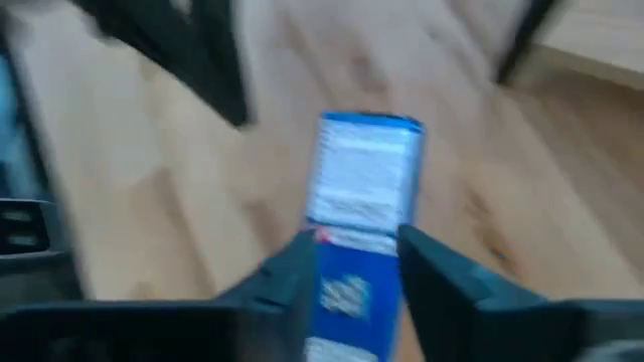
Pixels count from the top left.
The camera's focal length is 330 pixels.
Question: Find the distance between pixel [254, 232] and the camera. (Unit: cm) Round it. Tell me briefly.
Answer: The camera sees pixel [254, 232] at a depth of 22 centimetres.

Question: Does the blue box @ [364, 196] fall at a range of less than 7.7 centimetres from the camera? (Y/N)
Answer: N.

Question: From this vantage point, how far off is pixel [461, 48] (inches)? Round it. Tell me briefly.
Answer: Pixel [461, 48] appears at a camera distance of 8 inches.

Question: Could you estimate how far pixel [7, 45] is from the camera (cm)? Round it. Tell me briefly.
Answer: The z-distance from the camera to pixel [7, 45] is 29 centimetres.

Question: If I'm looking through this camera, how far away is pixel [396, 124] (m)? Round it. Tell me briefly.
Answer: Pixel [396, 124] is at a depth of 0.13 metres.

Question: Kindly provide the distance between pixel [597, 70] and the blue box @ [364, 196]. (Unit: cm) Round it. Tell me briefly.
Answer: The distance separating pixel [597, 70] and the blue box @ [364, 196] is roughly 12 centimetres.

